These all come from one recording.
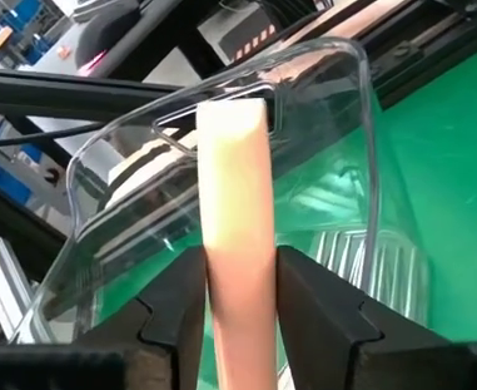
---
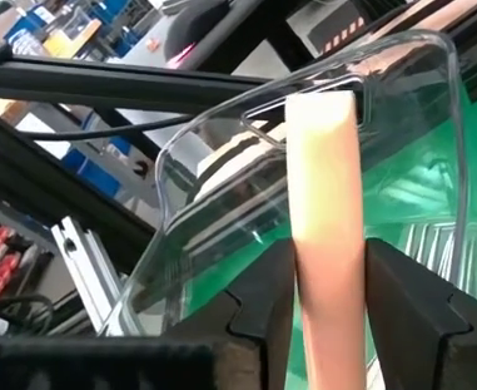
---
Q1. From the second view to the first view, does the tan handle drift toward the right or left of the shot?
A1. left

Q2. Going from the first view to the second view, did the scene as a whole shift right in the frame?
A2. yes

